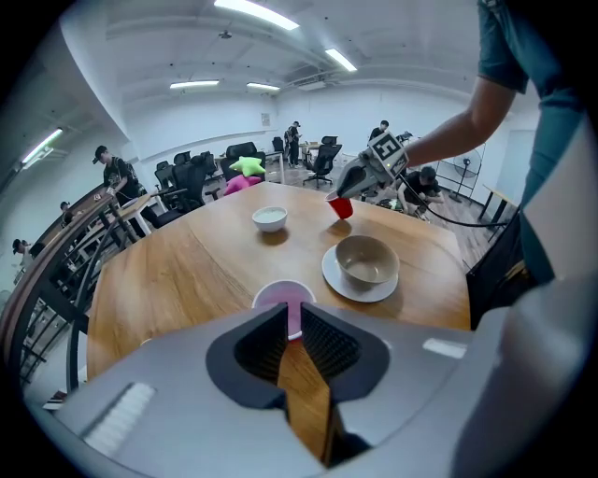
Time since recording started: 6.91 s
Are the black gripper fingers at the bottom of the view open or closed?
Nearly closed, with a narrow gap
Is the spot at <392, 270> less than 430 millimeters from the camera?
Yes.
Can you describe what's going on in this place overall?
A wooden table with bowls, a plate and a red cup stands in a bright white room with ceiling lights. A person in a teal shirt reaches in from the right with a handheld gripper near the red cup. Office chairs and several other people are in the background.
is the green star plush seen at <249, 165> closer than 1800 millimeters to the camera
Yes.
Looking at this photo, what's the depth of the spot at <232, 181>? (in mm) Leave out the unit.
1295
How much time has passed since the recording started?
6.91 s
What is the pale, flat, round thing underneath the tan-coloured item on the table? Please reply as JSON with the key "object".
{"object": "plate"}
